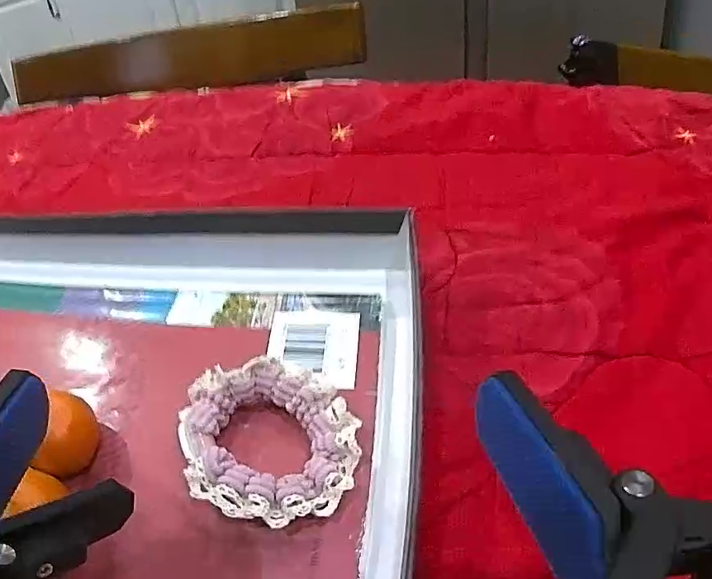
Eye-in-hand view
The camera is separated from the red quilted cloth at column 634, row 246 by 0.256 m.
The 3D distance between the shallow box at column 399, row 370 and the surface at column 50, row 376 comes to 0.167 m.
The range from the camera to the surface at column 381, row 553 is 0.163 m.
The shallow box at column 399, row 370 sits 0.213 m from the camera.
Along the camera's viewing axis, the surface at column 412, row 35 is 1.038 m out.
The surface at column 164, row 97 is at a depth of 0.413 m.
